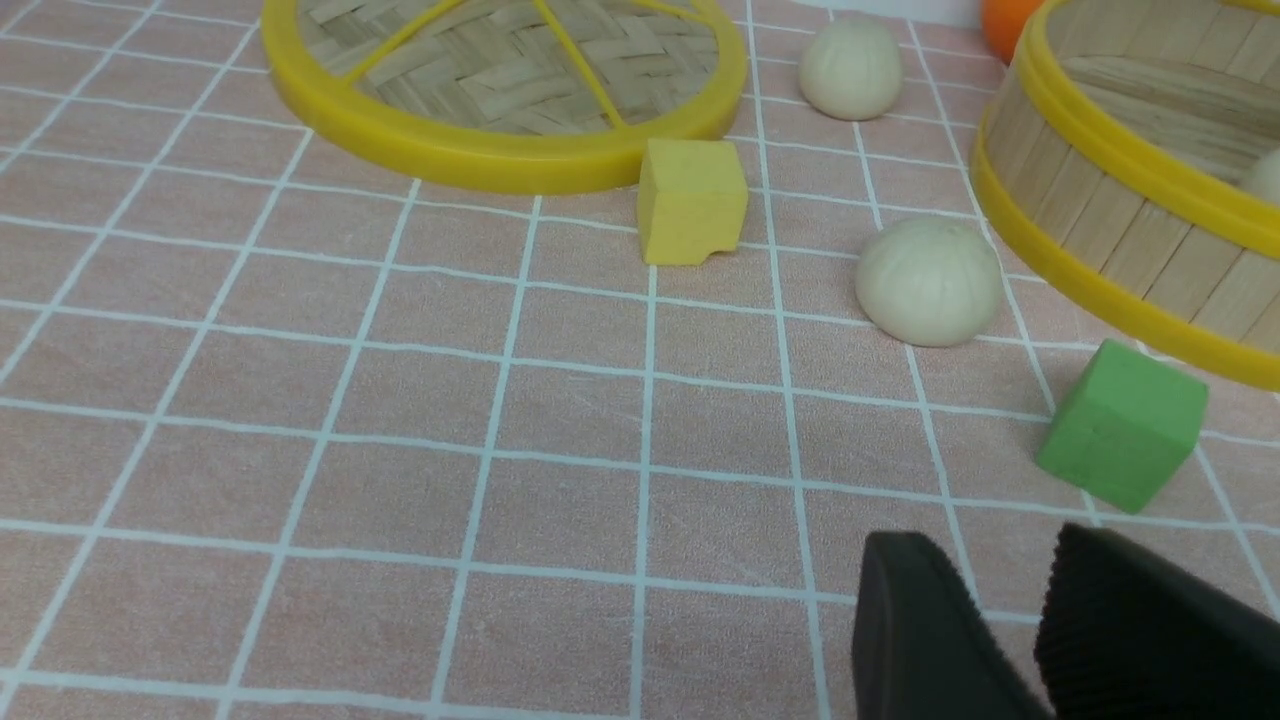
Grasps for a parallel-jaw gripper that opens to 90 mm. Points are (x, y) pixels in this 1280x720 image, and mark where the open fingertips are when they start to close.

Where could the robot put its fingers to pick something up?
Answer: [[611, 220], [753, 223]]

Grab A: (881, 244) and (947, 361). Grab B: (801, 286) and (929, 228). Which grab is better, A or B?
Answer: A

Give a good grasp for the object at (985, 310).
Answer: [[828, 261], [1017, 340]]

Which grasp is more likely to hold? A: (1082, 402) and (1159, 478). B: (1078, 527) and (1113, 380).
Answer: B

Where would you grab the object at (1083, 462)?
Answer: [[1017, 407], [1187, 492]]

